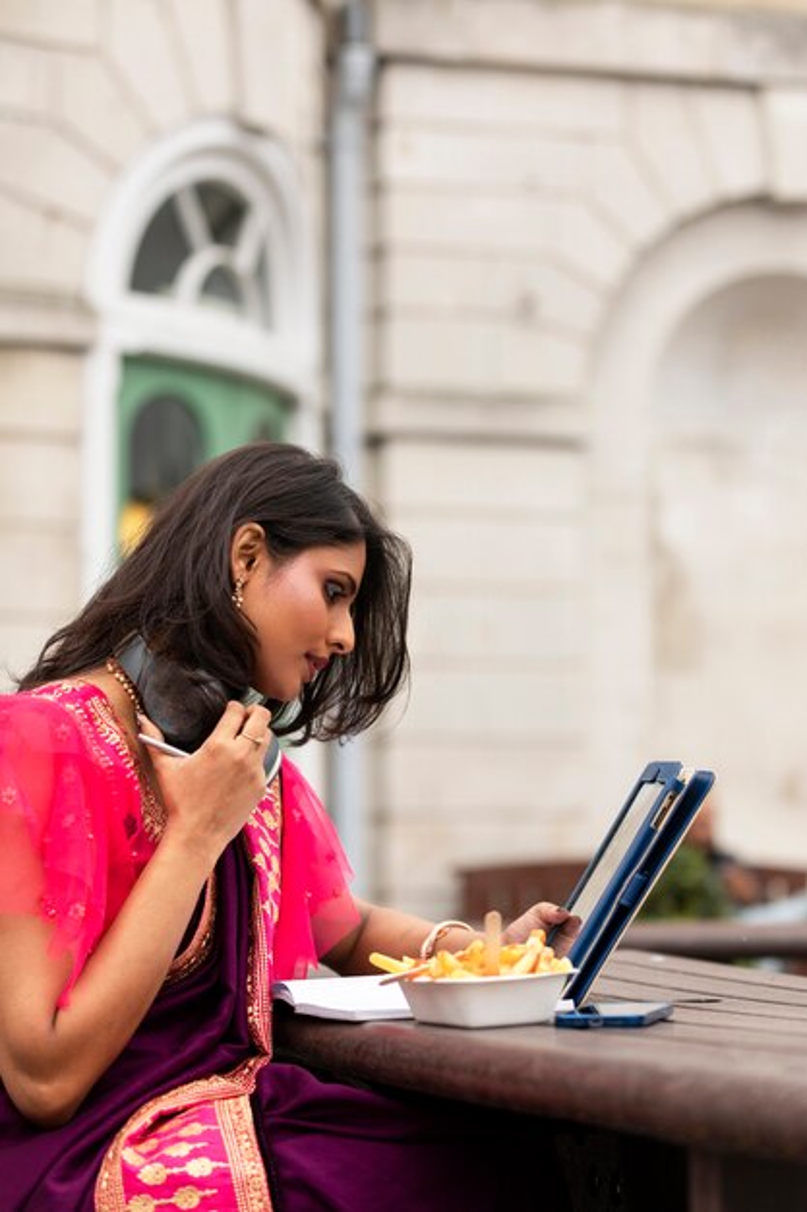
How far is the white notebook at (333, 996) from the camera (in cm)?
324.6
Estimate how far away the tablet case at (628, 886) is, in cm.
308.0
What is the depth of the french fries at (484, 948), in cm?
298.2
